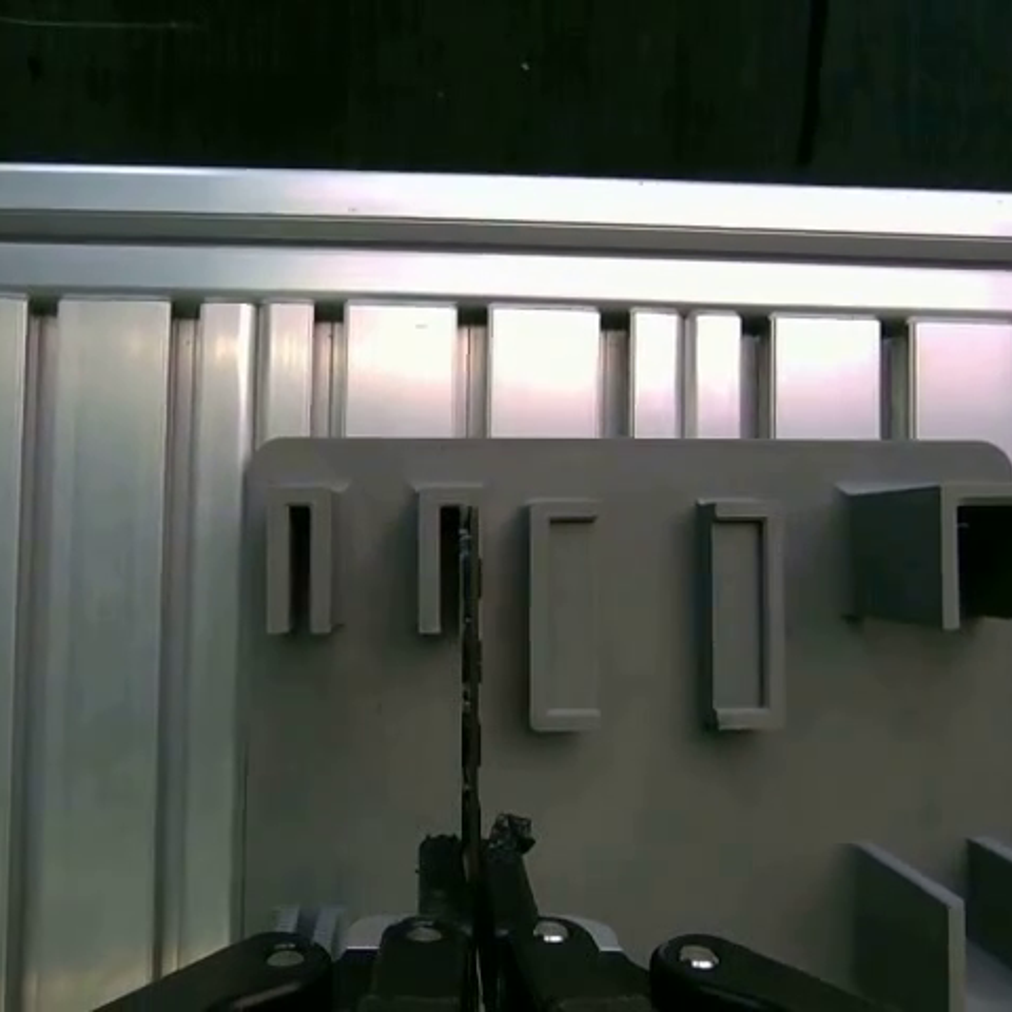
What length does the grey fixture block near (741, 532) have (cm)? Answer: About 5.8 centimeters
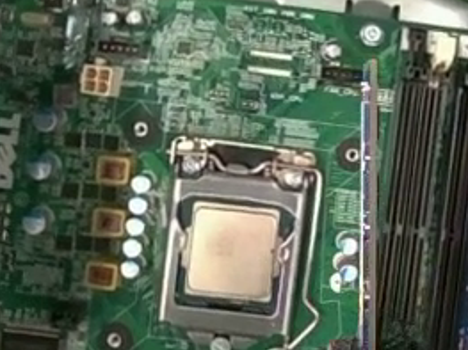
What length does the processor socket near (244, 199) have (cm)? Answer: About 7.0 centimeters
